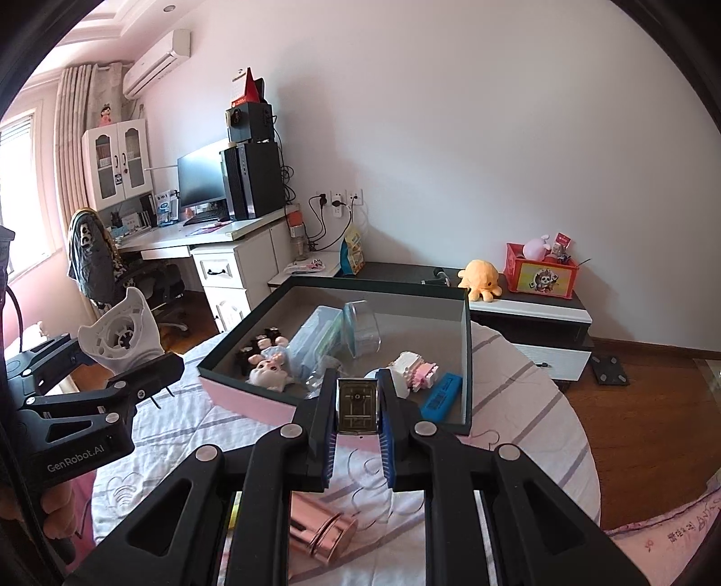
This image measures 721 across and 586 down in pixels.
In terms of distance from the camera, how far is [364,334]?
32.7cm

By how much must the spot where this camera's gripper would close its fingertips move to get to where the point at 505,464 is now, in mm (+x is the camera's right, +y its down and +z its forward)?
(38, 4, -73)

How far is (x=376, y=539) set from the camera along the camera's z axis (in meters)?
0.156

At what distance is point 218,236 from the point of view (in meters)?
1.036

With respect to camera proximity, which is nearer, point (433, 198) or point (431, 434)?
point (431, 434)

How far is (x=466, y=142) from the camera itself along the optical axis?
1.014m

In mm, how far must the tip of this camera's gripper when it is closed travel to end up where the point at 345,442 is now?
135

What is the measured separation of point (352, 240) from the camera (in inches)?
50.44

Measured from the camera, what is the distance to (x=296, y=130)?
3.995 feet

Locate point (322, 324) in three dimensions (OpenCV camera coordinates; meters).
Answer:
(-0.036, 0.017, 0.308)

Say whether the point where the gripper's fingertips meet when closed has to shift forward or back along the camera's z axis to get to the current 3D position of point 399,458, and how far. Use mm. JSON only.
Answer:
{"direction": "back", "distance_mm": 63}

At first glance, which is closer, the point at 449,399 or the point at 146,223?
the point at 449,399

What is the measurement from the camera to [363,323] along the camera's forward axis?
322 mm

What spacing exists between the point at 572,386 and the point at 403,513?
1365 millimetres

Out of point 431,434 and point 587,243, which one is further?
point 587,243

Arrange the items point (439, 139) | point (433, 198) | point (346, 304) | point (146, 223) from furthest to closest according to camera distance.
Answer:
point (146, 223) → point (433, 198) → point (439, 139) → point (346, 304)

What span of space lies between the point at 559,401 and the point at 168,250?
61.43 inches

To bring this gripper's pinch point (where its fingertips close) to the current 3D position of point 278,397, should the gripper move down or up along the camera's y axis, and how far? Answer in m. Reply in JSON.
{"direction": "down", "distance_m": 0.043}

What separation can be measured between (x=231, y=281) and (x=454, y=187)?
1091 mm

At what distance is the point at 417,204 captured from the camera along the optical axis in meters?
1.238

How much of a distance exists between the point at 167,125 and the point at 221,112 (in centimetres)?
62.6

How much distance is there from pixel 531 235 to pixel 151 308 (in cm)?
222.3

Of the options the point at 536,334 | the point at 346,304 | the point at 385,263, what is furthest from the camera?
the point at 385,263

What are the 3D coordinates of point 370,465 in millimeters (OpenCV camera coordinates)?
(14, 138, 218)

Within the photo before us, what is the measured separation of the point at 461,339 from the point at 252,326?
27.9cm

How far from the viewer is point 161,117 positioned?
137.9 centimetres

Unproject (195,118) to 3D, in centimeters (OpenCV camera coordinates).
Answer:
(-108.5, -129.6, 132.6)
